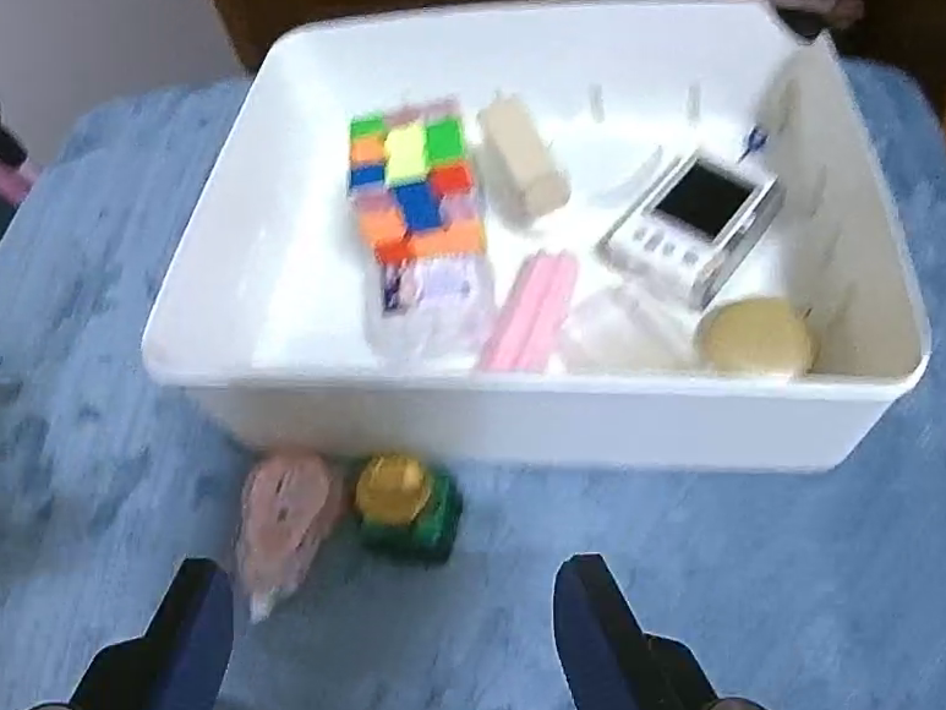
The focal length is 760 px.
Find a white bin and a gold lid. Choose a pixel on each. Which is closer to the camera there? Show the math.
White bin: pixel (258, 312), depth ≈ 39.6 cm
Gold lid: pixel (394, 489), depth ≈ 29.3 cm
Comparison: 29.3 < 39.6
Closer to the camera: gold lid
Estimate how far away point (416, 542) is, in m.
0.299
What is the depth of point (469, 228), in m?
0.339
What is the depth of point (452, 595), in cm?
30.4
